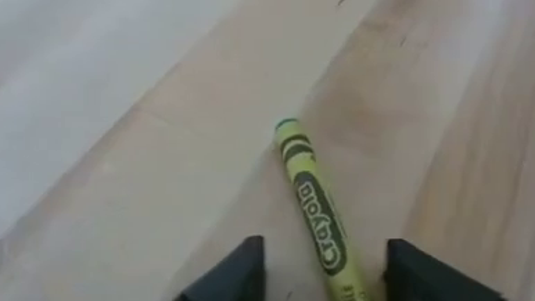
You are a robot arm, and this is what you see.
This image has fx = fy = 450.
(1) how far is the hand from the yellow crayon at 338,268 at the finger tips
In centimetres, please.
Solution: 1.0 centimetres in a straight line.
